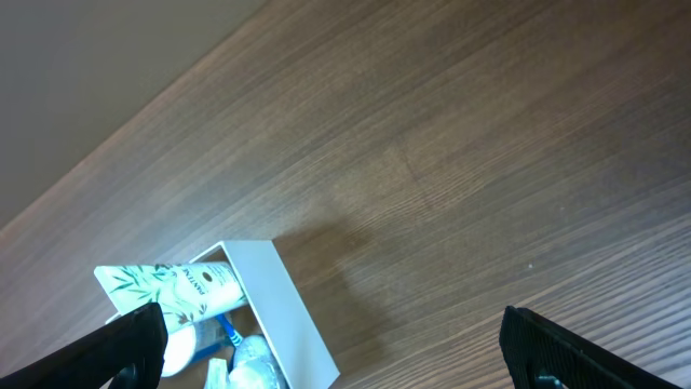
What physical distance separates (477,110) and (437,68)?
72 millimetres

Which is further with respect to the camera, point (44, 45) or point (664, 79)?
point (44, 45)

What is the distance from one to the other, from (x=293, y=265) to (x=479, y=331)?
23.0 cm

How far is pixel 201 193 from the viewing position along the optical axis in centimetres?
50.8

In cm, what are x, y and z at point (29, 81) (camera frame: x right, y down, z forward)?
(-39.1, -14.0, 43.4)

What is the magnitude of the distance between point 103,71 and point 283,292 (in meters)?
0.39

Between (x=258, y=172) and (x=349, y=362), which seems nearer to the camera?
(x=349, y=362)

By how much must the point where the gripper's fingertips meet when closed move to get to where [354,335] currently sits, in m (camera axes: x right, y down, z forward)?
(0.015, 0.132, 0.317)

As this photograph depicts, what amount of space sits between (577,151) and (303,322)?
35.3 centimetres

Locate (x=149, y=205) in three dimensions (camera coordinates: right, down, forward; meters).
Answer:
(-0.297, 0.019, 0.536)

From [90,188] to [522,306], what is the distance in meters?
0.66

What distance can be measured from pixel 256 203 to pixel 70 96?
299 mm

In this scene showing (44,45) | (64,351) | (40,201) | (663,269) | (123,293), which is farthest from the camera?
(40,201)

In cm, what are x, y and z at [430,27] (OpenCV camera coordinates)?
(10.9, -20.5, 43.1)

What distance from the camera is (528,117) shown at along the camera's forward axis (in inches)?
15.05

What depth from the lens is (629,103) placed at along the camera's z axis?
35.3 cm

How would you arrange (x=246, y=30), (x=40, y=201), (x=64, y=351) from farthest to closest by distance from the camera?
1. (x=40, y=201)
2. (x=246, y=30)
3. (x=64, y=351)

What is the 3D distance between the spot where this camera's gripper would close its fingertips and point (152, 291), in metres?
0.25

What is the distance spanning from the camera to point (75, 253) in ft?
1.89

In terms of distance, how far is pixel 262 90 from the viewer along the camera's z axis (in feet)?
1.63

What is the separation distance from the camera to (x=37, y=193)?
0.61 meters

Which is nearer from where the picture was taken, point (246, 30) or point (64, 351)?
point (64, 351)

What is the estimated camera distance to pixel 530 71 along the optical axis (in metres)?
0.39

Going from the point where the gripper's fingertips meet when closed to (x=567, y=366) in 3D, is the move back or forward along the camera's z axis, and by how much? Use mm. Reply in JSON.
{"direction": "back", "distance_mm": 25}

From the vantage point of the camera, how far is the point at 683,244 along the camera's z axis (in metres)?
0.33

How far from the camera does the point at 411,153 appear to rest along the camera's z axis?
1.371 ft

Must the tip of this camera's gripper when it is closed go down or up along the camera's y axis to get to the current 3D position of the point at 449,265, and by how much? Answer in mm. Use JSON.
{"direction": "down", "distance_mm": 45}
